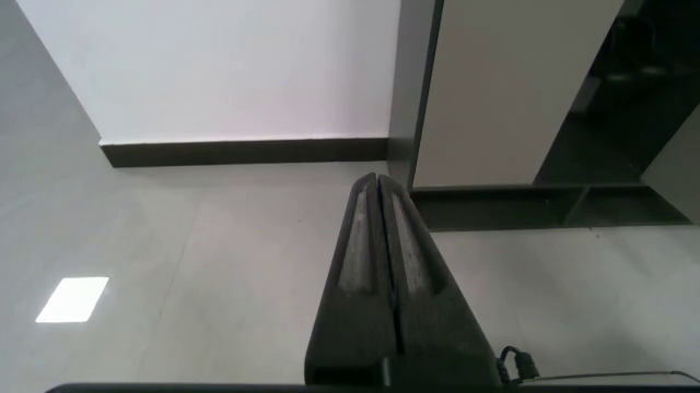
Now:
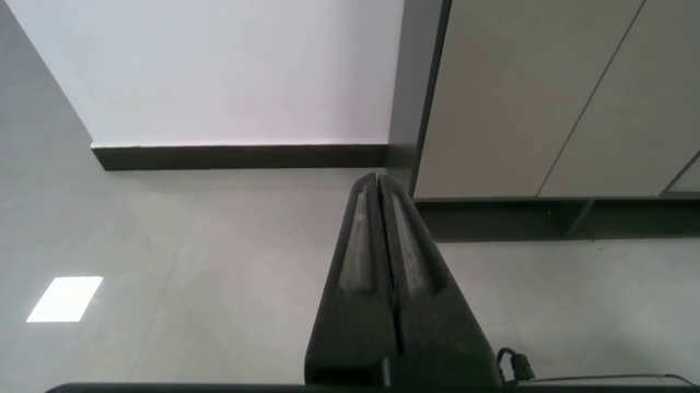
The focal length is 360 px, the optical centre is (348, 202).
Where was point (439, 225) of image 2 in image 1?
[438, 214]
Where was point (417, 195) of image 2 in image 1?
[416, 185]
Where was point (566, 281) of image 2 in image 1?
[563, 268]
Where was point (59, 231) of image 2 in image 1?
[70, 227]
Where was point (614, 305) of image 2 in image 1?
[610, 290]
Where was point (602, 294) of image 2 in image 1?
[598, 280]
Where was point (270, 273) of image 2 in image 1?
[275, 264]
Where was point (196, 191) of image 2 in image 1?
[201, 187]
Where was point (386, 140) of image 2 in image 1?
[386, 133]
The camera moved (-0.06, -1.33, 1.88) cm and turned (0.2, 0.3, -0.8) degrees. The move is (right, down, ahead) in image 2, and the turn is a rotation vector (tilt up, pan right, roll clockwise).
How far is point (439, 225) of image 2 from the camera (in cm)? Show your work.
Match in image 1: (438, 214)
Lens distortion: small
With the camera's turn undone = (438, 214) rotated by (-0.2, -0.3, 0.8) degrees = (436, 216)
Disparity in y = 216 - 225 = -9 px, too small to triangulate
Depth by eye ~ 74.3 cm
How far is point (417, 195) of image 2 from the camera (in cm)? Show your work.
Match in image 1: (416, 185)
Lens distortion: small
With the camera's turn undone = (416, 185) rotated by (-0.2, -0.3, 0.8) degrees = (414, 187)
Disparity in y = 187 - 195 = -8 px, too small to triangulate
Depth by eye ~ 61.4 cm
